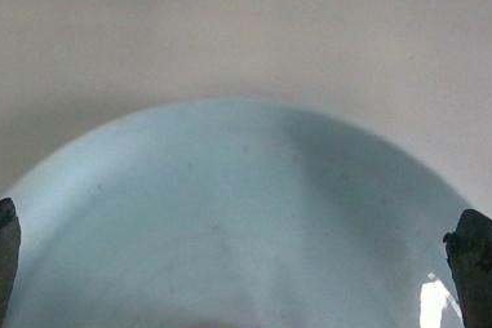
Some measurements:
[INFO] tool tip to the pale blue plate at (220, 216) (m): 0.074
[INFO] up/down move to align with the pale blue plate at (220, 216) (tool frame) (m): 0.050 down
